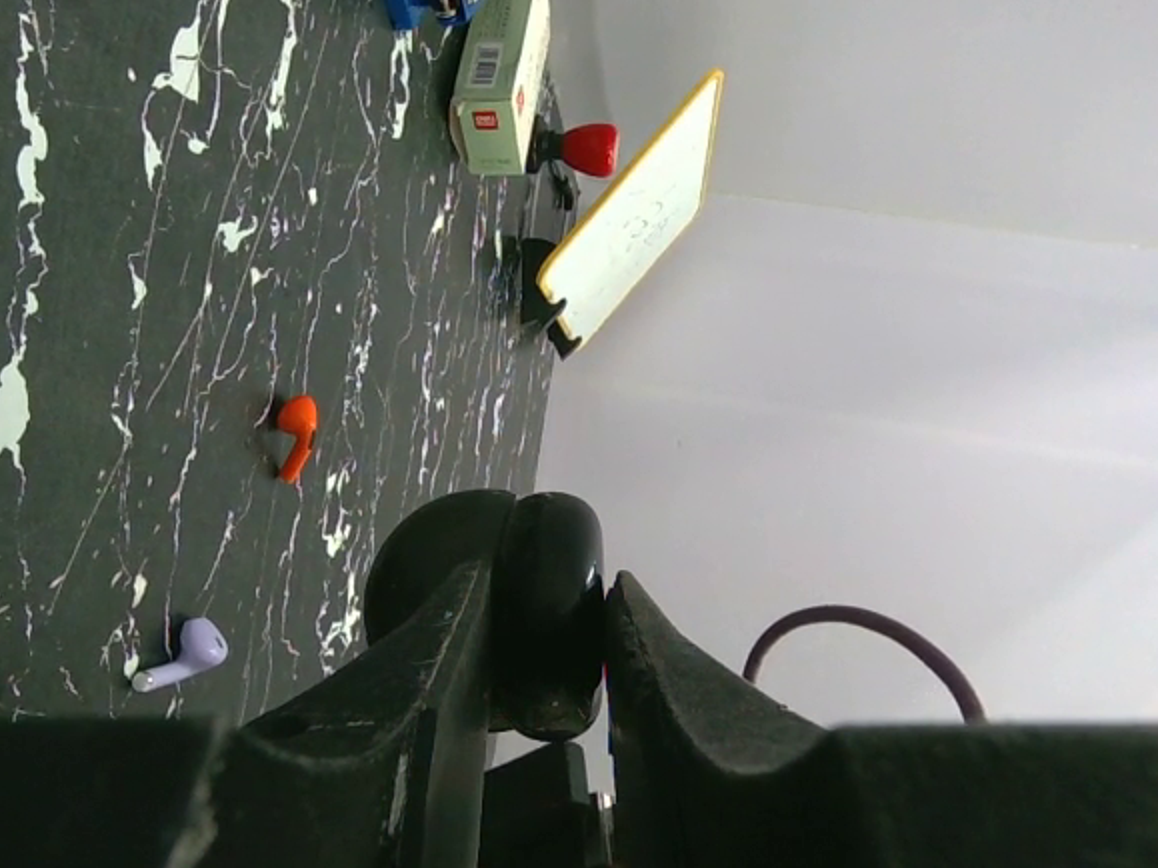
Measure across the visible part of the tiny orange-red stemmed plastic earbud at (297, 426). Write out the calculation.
True size ~ 3.2 cm
Opposite edges: (297, 397), (297, 481)
Size in the image = 481 - 397 = 84 px
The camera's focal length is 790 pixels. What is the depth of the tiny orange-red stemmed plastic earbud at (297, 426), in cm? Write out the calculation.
Depth = focal length * true size / size in the image = 790 * 3.2 / 84 = 30.1 cm
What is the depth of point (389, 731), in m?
0.071
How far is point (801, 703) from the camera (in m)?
0.862
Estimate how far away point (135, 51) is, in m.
0.189
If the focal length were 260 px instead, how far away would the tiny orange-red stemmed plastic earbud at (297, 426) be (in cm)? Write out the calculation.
Depth = focal length * true size / size in the image = 260 * 3.2 / 84 = 9.9 cm
